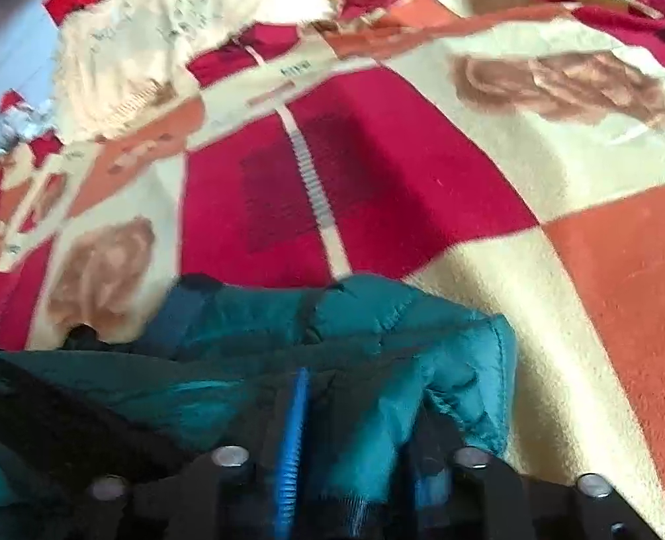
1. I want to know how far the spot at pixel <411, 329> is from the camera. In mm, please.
Close to 169 millimetres.
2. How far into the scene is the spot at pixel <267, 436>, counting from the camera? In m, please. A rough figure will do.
Around 0.09 metres.
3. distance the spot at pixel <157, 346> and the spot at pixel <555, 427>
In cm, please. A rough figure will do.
roughly 22 centimetres
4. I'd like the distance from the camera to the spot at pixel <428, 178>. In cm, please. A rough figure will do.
Around 28 centimetres.
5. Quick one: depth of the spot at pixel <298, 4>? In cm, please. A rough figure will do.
I'd estimate 75 centimetres.
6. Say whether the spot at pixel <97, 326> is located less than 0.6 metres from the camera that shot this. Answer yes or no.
yes
